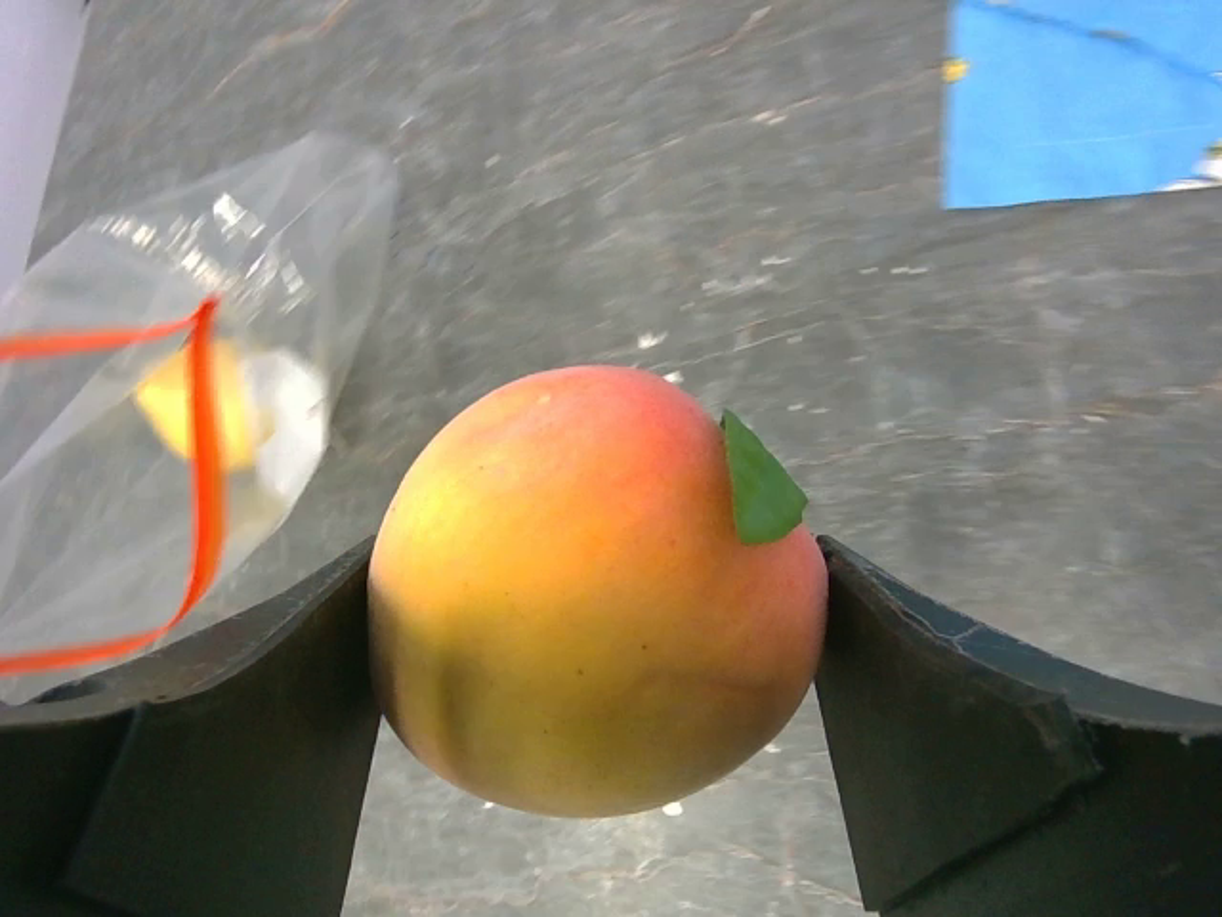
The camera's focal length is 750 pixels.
For a two-finger grasp, how wide is the peach?
1) 75 millimeters
2) 42 millimeters
1
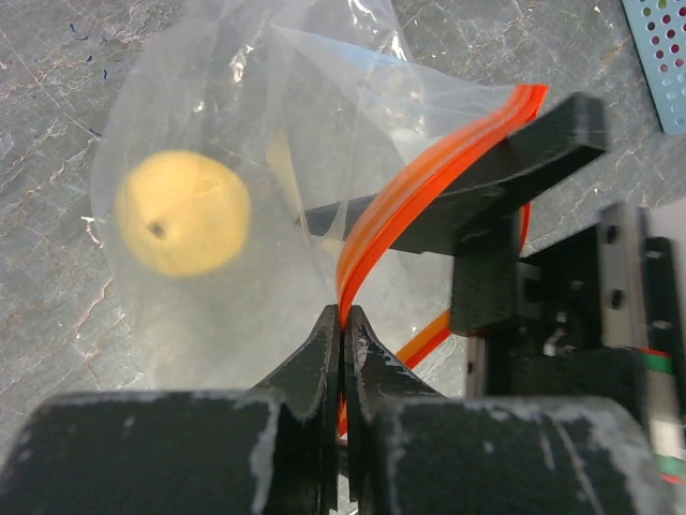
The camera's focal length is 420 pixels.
For a two-finger grasp, how wide is the pale yellow apple?
1) 50 millimeters
2) 98 millimeters
3) 13 millimeters
4) 26 millimeters
2
